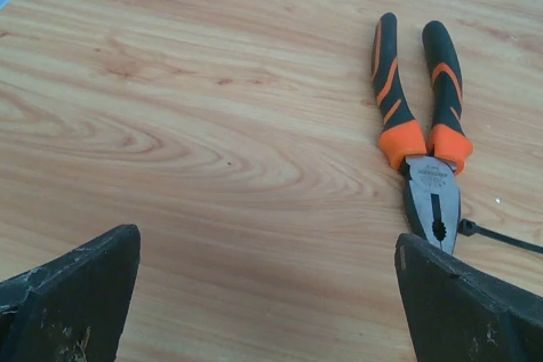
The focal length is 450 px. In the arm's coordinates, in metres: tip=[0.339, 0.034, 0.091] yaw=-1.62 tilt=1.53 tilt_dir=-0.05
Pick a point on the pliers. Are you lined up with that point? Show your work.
Pliers: pixel (429, 166)
Spot straight below the gripper: (256, 322)
Error right in the picture ≈ 0.095 m
Error up in the picture ≈ 0.088 m
Picture right, in the arm's axes = (cos(yaw), sin(yaw)) = (cos(-1.62), sin(-1.62)) = (-0.049, -0.999)
Picture up, in the arm's axes = (-sin(yaw), cos(yaw)) = (0.999, -0.049)
Move = error right × picture right + error up × picture up = 0.095 × (-0.049, -0.999) + 0.088 × (0.999, -0.049) = (0.083, -0.099) m
Goal = tip + move = (0.339, 0.034) + (0.083, -0.099) = (0.422, -0.065) m
Distance to move = √(0.083² + (-0.099)²) = 0.129 m
Lined up (within 0.02 m)? 0.129 ≥ 0.02, so no
